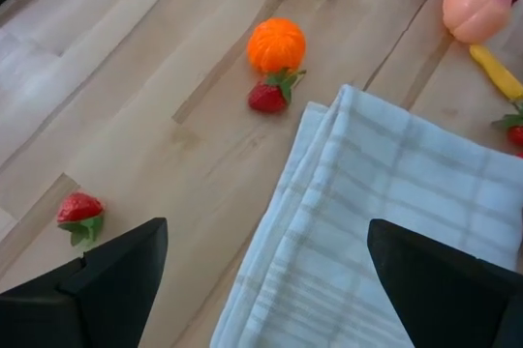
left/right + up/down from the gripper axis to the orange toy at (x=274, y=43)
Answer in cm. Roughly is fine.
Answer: Move the gripper 2 cm right and 7 cm up.
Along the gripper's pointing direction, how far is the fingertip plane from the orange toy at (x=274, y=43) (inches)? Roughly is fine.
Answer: 8 in forward.
